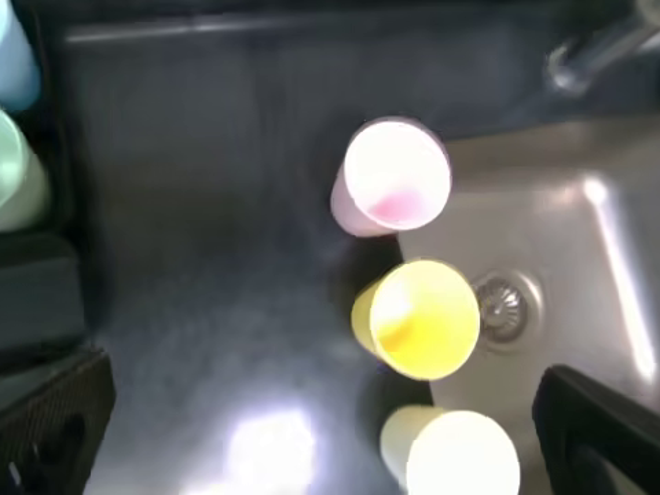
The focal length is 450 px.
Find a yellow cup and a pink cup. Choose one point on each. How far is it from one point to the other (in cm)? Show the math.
Yellow cup: at (415, 310), depth ≈ 34.9 cm
Pink cup: at (391, 190), depth ≈ 36.7 cm
Gap across the image ≈ 9.7 cm
Depth gap = 36.7 − 34.9 = 1.8 cm
Total distance = √(gap across the image² + depth gap²) = √(9.7² + 1.8²) = 9.9 cm
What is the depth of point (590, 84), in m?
0.436
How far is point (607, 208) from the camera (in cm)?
44.9
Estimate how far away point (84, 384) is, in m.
0.086
